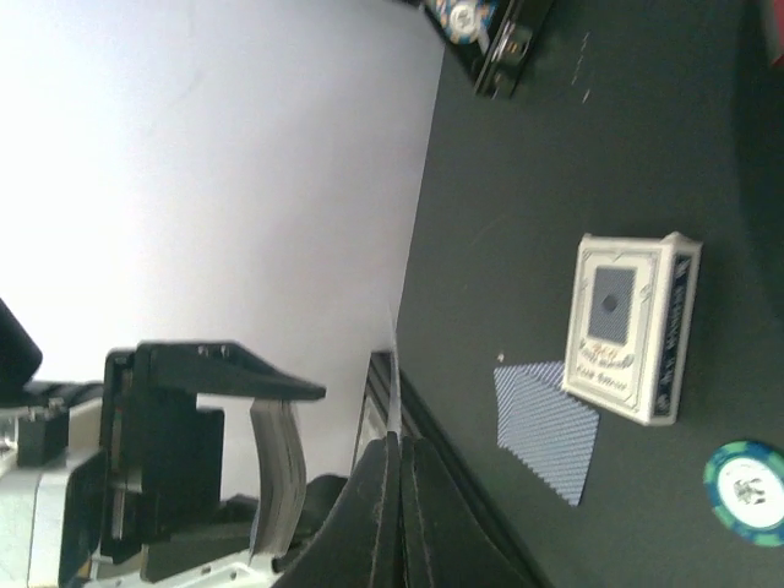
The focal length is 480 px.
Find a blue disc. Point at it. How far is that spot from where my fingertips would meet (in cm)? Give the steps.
Where the fingertips would meet: at (400, 462), depth ≈ 9.6 cm
Blue disc: at (744, 472), depth ≈ 19.9 cm
Forward = object depth - fingertip depth = 19.9 - 9.6 = 10.3 cm
Right of the fingertips ≈ 14.8 cm
Down from the fingertips ≈ 4.1 cm
Distance = sqrt(forward^2 + right^2 + down^2) = sqrt(10.3^2 + 14.8^2 + 4.1^2) = 18.5 cm
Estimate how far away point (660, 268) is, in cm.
22.8
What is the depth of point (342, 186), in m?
0.633
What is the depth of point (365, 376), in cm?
74.0
